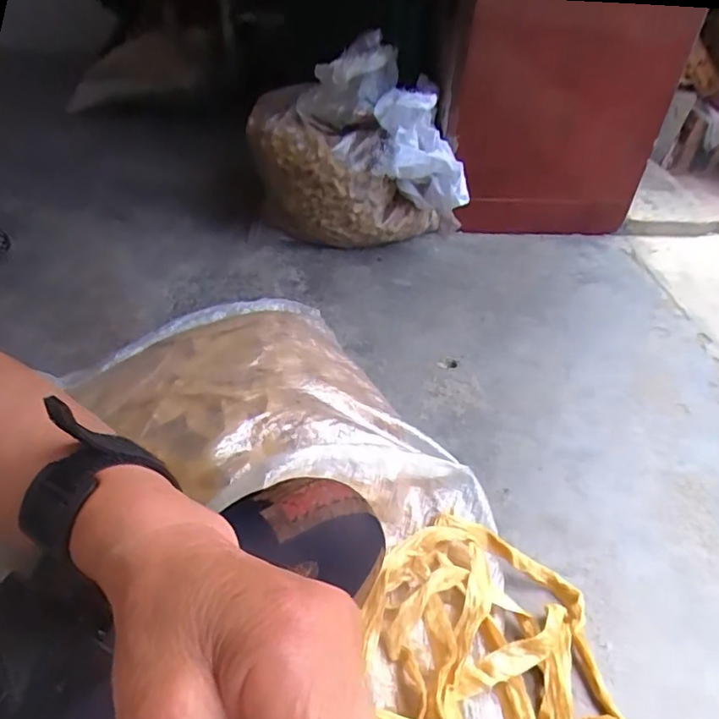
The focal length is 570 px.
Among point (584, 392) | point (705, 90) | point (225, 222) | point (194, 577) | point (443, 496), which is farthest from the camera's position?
point (705, 90)

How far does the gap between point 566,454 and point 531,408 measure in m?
0.11

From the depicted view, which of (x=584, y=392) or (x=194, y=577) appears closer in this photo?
(x=194, y=577)

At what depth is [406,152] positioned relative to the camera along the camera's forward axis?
4.223 ft

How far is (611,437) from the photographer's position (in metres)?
0.98

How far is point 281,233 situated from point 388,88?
1.392 ft

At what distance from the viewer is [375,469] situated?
0.72m

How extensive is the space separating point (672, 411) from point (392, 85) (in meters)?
0.91

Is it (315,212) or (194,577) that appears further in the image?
(315,212)

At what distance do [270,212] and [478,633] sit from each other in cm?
116.0

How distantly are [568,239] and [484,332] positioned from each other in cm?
55.6

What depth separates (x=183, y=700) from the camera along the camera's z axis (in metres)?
0.14

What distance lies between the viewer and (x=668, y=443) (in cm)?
98.1

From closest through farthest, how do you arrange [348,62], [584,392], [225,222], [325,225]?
[584,392] < [348,62] < [325,225] < [225,222]

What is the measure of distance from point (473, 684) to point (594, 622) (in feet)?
0.67

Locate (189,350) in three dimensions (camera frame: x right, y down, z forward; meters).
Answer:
(-0.258, -0.014, 0.861)

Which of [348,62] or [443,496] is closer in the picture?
[443,496]

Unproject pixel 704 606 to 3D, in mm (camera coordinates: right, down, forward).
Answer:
(463, 331, 760)

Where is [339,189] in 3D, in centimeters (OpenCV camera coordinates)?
(-4.5, -39.0, 129.4)

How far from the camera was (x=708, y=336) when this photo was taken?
1.25 m

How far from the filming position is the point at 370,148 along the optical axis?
1.24 meters

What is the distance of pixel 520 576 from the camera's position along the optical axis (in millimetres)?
764

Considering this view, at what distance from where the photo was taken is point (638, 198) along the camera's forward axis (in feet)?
5.73
